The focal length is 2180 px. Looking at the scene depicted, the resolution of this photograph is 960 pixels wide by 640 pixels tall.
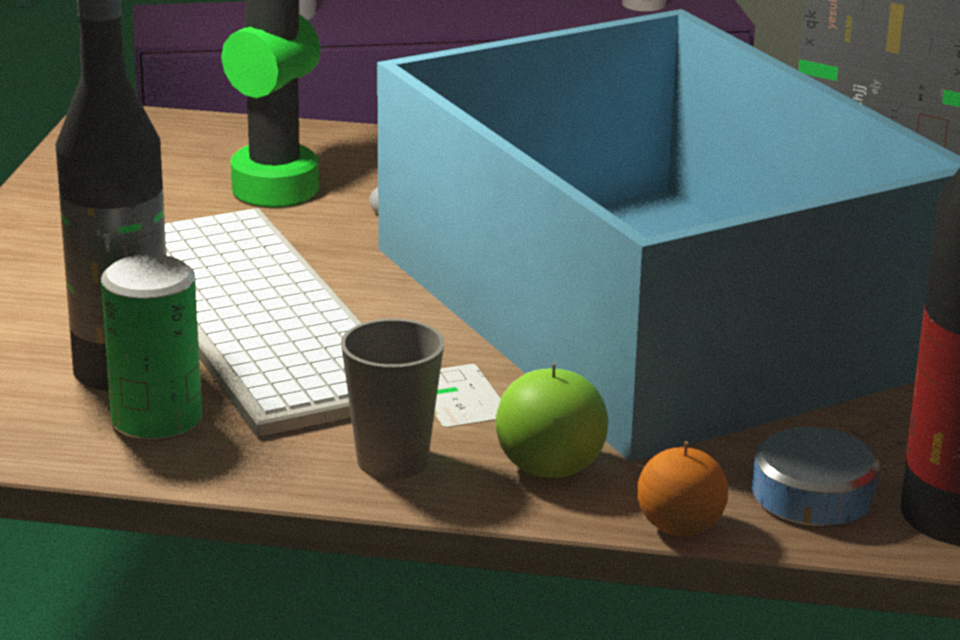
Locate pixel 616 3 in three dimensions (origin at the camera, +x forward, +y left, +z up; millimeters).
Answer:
(2951, -185, 428)

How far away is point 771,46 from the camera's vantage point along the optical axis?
431.6 centimetres

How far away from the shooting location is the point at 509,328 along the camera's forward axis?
1.68m

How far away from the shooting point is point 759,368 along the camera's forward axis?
1.58 metres

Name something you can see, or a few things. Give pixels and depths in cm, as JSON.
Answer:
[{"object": "bottle", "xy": [104, 184], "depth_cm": 156.3}, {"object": "card", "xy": [465, 397], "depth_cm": 163.8}]

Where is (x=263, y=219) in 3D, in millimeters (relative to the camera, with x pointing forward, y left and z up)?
(1887, 187, 87)

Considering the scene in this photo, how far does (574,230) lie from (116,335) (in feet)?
1.09

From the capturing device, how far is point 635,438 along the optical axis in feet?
5.09

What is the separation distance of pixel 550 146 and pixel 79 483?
0.57 m

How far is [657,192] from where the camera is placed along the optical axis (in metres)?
1.98

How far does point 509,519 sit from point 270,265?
40.9 centimetres

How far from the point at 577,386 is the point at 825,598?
22.2 centimetres

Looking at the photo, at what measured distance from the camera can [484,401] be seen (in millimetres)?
1633

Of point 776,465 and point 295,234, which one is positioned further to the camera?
point 295,234

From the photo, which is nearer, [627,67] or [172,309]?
[172,309]

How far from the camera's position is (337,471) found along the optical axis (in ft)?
5.06

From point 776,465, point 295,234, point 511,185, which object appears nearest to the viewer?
point 776,465

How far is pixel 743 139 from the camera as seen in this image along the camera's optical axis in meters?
1.86
